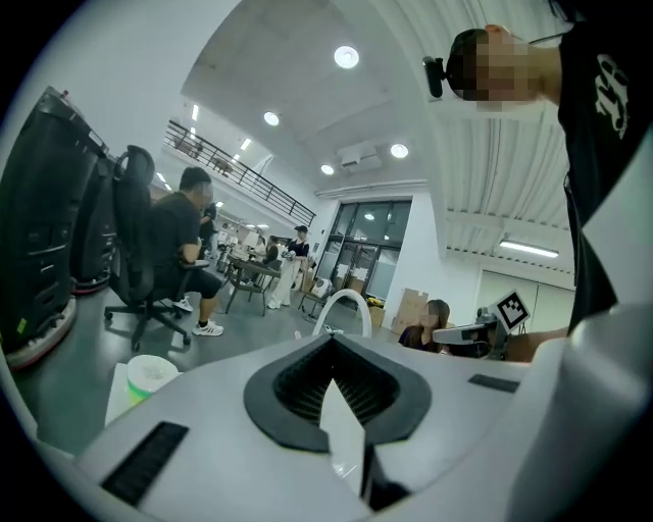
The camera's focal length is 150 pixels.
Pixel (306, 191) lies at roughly 7.3 m from the camera.
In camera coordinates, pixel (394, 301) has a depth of 4.3 m.
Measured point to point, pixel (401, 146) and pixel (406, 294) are 4.3 m apart.
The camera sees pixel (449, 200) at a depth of 2.1 m.
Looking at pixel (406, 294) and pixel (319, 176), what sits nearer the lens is pixel (406, 294).
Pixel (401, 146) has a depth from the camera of 3.7 m.
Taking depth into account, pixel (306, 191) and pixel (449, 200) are 6.6 m apart.
